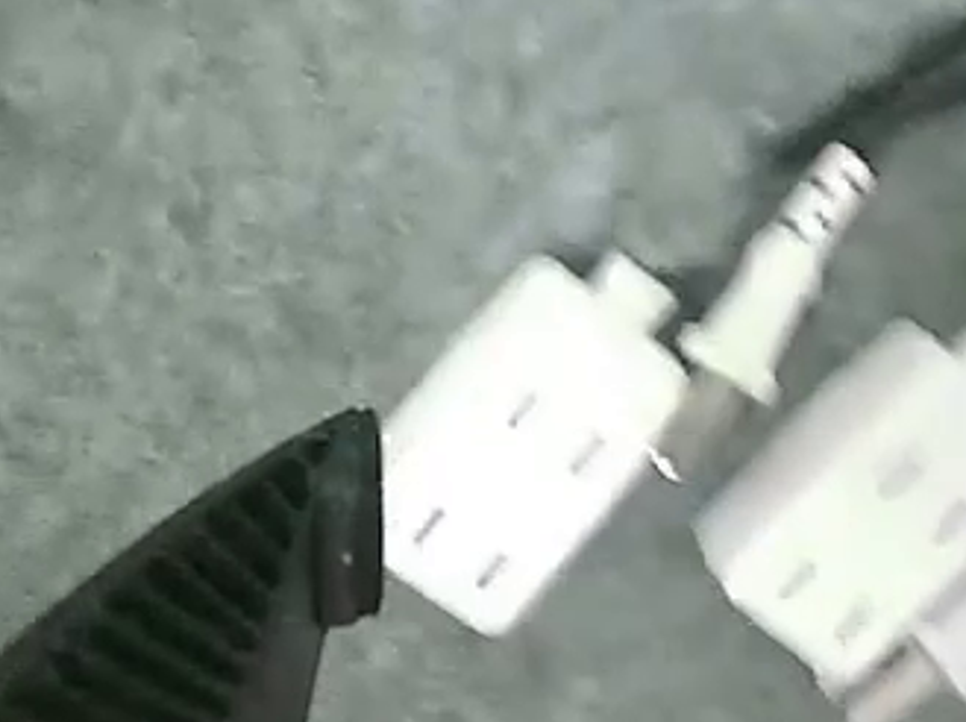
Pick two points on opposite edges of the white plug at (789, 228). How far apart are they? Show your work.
Real size ~ 3.9 cm
Endpoints: (720, 379), (828, 144)
Size in the image = sqrt((828 - 720)**2 + (379 - 144)**2) = 259 px
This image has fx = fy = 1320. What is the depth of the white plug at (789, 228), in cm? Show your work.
Distance from the camera = focal length * real size / size in the image = 1320 * 3.9 / 259 = 19.9 cm
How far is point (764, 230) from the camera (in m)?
0.20
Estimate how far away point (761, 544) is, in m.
0.20
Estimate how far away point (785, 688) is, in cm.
22.3
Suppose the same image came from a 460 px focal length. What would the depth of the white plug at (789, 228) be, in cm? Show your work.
Distance from the camera = focal length * real size / size in the image = 460 * 3.9 / 259 = 6.9 cm
